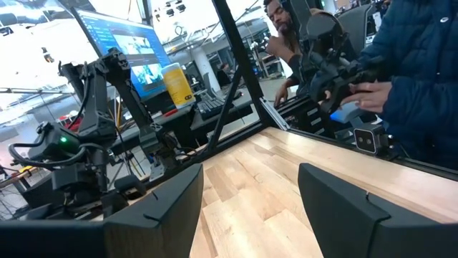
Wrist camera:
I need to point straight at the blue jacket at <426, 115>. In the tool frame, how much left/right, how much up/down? Right by 0.317m, down by 0.050m.
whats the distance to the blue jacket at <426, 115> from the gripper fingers 0.423m.
